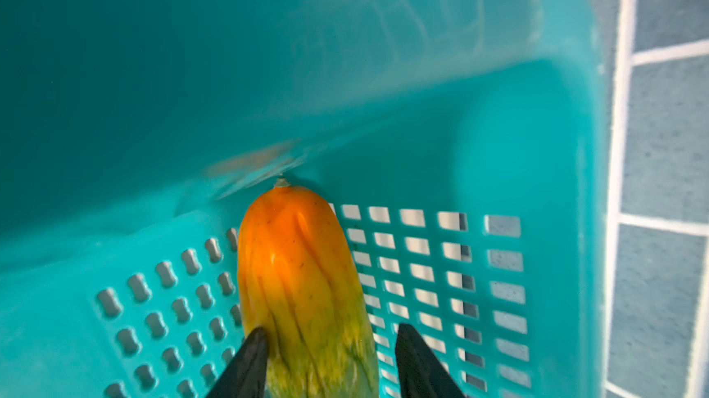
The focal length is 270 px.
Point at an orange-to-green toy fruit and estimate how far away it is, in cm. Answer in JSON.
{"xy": [302, 295], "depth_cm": 8.9}
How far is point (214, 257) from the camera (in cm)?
11.5
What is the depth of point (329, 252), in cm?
9.7
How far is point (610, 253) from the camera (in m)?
0.182
